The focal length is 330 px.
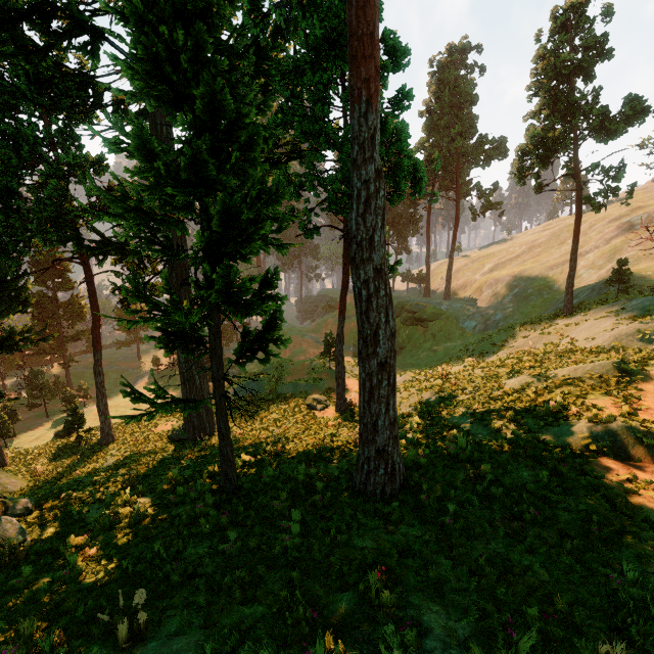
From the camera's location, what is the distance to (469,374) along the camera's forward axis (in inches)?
731

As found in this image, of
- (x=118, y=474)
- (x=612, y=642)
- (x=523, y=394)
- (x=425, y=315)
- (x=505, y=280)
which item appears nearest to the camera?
(x=612, y=642)

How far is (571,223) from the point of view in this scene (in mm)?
56781

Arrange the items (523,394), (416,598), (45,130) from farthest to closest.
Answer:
(45,130) → (523,394) → (416,598)

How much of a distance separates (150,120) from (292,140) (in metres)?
8.40

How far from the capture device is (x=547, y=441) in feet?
30.0

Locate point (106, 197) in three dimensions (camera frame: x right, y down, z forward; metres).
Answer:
(-4.97, -2.92, 7.38)

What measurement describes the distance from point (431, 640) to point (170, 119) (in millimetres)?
10810

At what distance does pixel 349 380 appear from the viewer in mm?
29828

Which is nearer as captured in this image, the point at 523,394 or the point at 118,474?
the point at 523,394

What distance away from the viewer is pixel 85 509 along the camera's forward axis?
11.1 metres

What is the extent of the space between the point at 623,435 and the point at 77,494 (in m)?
17.8

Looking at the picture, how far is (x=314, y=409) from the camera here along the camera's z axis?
22016 mm

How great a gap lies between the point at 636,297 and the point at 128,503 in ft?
100

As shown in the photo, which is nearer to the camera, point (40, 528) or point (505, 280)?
point (40, 528)

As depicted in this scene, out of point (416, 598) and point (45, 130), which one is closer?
point (416, 598)

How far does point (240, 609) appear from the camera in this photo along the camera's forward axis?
534 centimetres

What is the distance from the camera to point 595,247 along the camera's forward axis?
42781 mm

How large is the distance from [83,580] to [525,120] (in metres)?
37.6

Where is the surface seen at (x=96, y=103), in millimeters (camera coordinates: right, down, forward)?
(-13609, -13187, 19312)

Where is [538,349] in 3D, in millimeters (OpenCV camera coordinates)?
(13733, 1496, 21281)

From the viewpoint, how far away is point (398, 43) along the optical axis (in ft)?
50.0

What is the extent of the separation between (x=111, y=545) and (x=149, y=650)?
388 centimetres
